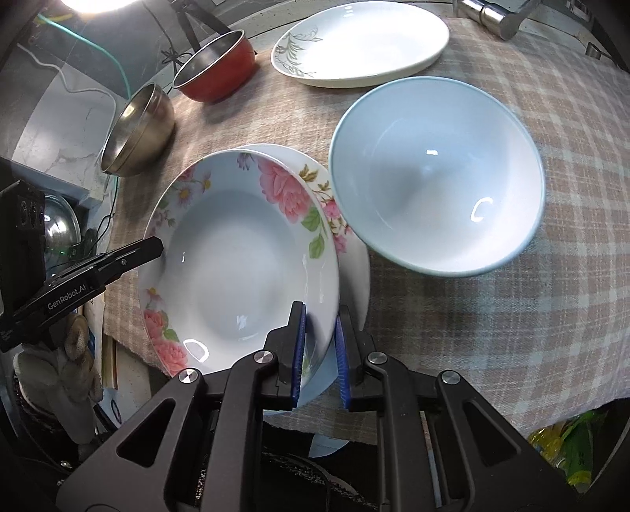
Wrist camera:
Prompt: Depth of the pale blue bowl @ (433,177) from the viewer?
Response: approx. 13.3 cm

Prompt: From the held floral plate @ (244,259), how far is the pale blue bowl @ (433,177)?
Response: approx. 13.8 cm

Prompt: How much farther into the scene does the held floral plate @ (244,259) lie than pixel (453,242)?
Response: approx. 6.3 cm

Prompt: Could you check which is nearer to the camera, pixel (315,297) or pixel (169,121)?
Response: pixel (315,297)

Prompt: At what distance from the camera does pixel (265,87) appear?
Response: approx. 22.3 cm

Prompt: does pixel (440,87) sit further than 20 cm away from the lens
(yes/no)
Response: no

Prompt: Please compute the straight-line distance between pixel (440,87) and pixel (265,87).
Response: approx. 19.8 cm

